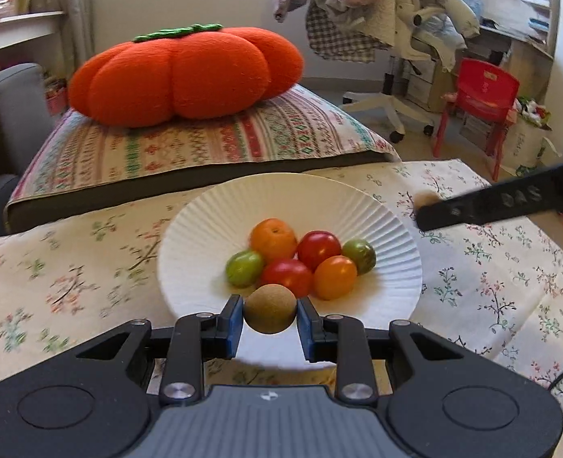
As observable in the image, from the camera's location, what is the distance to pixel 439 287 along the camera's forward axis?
0.872 feet

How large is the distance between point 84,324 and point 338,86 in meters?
2.088

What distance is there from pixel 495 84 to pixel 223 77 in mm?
1238

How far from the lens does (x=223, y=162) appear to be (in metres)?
0.340

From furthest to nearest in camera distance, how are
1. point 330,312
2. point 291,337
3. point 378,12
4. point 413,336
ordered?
point 378,12
point 330,312
point 291,337
point 413,336

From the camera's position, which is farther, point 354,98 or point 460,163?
point 354,98

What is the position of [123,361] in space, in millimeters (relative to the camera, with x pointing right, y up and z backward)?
(-41, -35, -66)

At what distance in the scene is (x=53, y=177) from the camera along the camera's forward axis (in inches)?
11.24

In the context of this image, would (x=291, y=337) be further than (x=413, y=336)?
Yes

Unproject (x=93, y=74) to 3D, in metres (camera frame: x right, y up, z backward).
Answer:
(-0.250, 0.209, -0.310)

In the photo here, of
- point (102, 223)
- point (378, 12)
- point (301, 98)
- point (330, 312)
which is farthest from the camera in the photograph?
point (378, 12)

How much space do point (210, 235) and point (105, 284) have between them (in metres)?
0.109

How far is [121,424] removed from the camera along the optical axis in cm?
4.5

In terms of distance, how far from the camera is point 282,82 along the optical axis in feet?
1.252

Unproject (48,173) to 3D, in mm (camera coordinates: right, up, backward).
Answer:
(-286, 69, -286)

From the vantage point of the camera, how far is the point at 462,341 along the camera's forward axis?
0.218 meters

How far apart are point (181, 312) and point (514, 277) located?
1.167 ft

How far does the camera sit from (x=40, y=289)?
21.4cm

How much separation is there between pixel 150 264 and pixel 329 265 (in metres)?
0.162

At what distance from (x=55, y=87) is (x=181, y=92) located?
156.8 centimetres

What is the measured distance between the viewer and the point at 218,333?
0.343 ft

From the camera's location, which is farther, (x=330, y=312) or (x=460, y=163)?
(x=460, y=163)

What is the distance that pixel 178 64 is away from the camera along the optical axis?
0.978 feet
